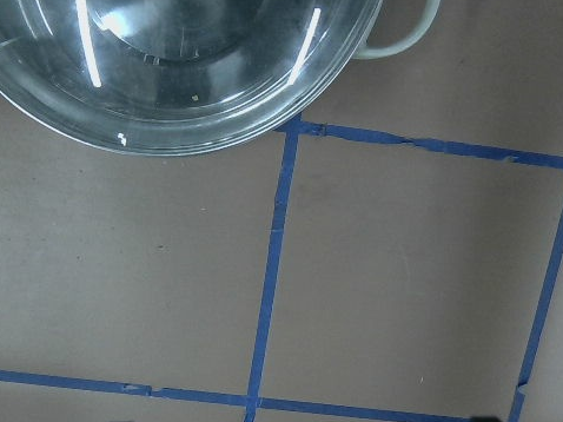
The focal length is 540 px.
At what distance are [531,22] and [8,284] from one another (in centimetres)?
46.4

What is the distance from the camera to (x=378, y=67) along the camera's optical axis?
1.402ft

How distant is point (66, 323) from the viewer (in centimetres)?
44.6

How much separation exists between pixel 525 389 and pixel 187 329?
0.305 meters

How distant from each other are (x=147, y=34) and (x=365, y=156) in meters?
0.188

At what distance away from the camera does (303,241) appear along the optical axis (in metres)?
0.448

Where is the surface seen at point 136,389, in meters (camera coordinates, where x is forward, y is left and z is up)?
(0.461, 0.126, -0.154)

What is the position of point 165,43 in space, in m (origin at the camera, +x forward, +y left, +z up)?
(0.387, 0.082, 0.119)

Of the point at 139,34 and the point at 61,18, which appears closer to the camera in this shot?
the point at 61,18

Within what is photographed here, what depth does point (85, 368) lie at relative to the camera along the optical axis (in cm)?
45.4

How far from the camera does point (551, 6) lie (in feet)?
1.409

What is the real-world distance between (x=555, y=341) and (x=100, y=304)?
39.4cm

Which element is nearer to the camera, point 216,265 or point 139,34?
point 139,34

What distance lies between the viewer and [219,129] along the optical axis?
30.7 cm

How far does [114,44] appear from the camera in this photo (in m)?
0.379

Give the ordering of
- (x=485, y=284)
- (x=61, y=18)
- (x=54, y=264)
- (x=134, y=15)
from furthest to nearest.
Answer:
(x=485, y=284)
(x=54, y=264)
(x=134, y=15)
(x=61, y=18)

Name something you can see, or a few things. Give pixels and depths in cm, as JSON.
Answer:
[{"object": "lid", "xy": [157, 34], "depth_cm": 38.5}]

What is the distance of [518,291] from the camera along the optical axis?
0.470 m
